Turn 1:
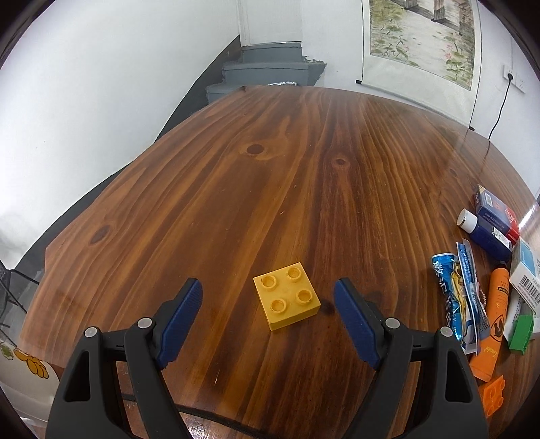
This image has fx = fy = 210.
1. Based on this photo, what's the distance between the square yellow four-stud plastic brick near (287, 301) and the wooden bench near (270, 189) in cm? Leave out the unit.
12.1
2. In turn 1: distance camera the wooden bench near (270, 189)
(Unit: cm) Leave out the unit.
20.2
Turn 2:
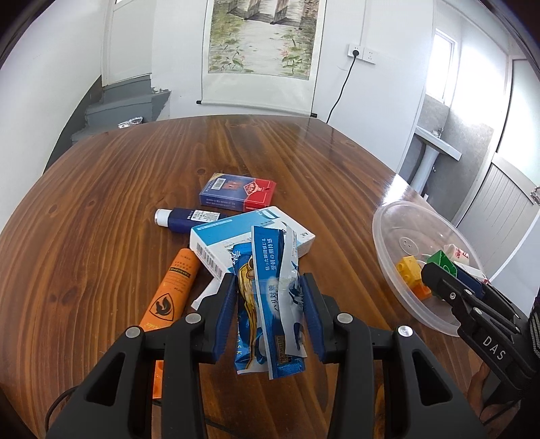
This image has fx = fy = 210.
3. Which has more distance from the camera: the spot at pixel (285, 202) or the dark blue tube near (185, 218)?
spot at pixel (285, 202)
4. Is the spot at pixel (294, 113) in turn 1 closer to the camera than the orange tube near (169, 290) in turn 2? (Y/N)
N.
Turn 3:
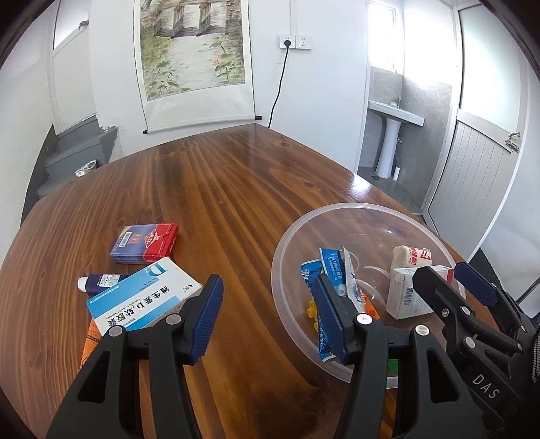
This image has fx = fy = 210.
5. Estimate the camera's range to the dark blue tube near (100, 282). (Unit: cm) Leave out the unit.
17.9
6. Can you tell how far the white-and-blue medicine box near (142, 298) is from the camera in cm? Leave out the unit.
15.7
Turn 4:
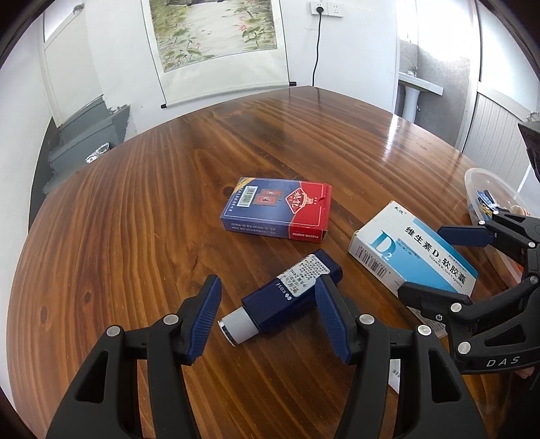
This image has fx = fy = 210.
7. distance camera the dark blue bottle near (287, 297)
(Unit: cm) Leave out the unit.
12.0
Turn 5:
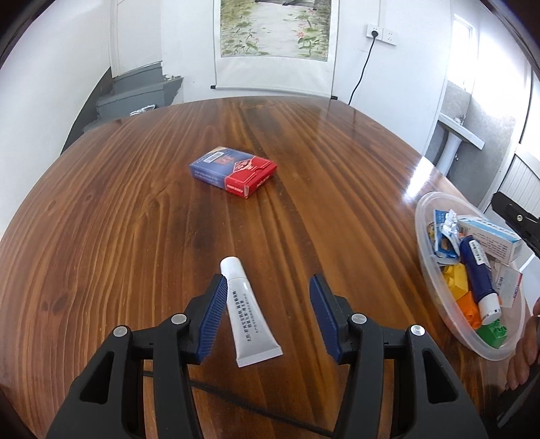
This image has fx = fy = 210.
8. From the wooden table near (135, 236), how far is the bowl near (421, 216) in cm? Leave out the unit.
29.0
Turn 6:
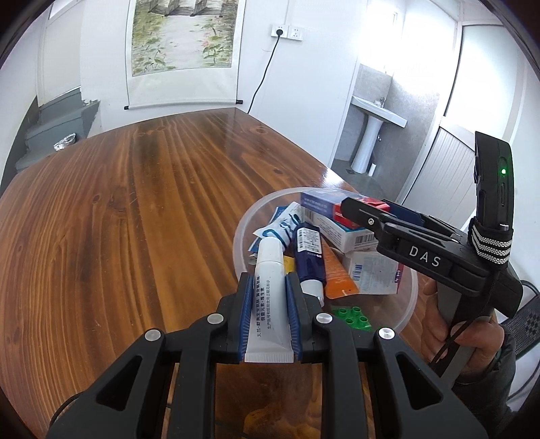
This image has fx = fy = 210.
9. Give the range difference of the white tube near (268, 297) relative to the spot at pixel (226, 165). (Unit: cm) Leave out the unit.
-27.2
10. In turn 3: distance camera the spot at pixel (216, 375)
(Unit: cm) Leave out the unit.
13.8
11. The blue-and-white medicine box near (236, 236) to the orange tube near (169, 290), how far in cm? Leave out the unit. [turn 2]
7.4
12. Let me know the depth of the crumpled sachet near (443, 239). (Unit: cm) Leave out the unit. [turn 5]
14.1
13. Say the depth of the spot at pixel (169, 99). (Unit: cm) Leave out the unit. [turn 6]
97.6
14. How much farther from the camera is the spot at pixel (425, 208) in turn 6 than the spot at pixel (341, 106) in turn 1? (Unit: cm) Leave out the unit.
76.7
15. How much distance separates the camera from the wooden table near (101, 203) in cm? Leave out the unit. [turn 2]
25.1
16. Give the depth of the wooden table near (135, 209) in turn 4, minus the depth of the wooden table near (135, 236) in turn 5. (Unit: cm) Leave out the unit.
5.0
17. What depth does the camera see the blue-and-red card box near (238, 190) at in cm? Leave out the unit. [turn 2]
26.4
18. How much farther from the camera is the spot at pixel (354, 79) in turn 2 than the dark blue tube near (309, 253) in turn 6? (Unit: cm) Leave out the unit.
69.7
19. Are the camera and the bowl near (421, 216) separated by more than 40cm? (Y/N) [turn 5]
N.
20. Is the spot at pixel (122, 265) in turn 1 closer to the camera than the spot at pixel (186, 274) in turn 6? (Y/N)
Y.
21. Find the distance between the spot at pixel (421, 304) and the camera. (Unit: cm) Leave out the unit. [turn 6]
20.8
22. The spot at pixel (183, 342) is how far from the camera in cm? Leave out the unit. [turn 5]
6.6
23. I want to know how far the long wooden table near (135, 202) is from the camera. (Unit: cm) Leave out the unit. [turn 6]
27.5
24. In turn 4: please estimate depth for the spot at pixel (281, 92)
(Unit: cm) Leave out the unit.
53.6
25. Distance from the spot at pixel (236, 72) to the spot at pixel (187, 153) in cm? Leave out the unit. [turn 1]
164.7
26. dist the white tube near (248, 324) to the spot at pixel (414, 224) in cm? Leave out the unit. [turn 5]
21.7
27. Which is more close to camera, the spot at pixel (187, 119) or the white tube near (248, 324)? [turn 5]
white tube near (248, 324)
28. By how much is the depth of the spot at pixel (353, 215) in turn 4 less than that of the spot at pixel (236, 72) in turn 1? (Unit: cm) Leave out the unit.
120.9
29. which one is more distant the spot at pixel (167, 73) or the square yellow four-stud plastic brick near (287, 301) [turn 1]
spot at pixel (167, 73)
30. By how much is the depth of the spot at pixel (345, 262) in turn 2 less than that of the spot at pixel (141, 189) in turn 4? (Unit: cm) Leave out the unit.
4.2
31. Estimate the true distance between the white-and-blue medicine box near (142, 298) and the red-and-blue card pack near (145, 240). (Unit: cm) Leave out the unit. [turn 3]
9.9
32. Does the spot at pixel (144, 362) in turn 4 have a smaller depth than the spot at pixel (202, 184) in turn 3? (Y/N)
Y.
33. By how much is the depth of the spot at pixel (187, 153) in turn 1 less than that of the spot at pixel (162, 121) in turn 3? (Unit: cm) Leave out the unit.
80.6
